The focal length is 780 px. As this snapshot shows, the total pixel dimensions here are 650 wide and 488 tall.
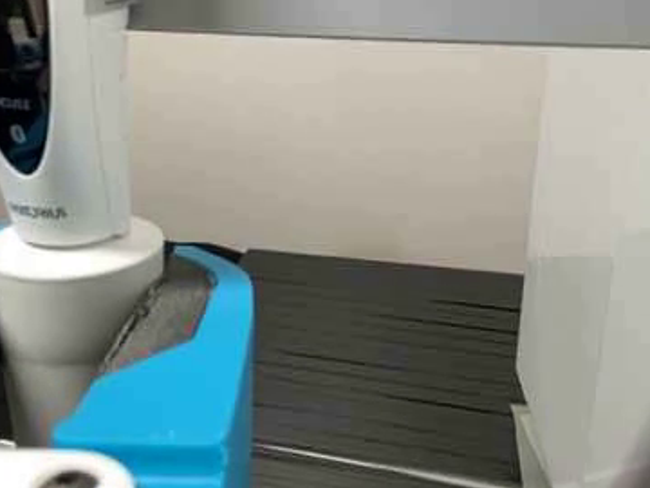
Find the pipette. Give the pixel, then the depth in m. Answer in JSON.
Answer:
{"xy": [42, 37], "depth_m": 0.105}

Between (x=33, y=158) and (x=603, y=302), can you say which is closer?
(x=33, y=158)

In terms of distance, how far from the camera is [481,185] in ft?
2.739

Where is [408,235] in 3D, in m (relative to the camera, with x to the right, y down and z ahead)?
(0.095, -0.009, 0.884)

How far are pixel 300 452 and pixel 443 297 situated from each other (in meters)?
0.222

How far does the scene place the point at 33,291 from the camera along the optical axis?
0.363ft

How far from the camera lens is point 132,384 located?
8.6 centimetres

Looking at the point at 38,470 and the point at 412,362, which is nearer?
the point at 38,470

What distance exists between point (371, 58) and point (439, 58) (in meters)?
0.074

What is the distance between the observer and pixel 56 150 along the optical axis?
4.37 inches

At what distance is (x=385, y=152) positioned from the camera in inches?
33.87

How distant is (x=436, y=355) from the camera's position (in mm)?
604

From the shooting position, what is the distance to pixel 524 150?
0.807 metres

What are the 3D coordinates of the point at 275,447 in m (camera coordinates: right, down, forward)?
(-0.032, 0.132, 0.520)

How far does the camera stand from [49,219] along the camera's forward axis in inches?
4.49

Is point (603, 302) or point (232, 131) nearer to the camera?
point (603, 302)

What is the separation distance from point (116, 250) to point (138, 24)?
6.5 cm

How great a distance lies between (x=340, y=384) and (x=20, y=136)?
48.5 centimetres
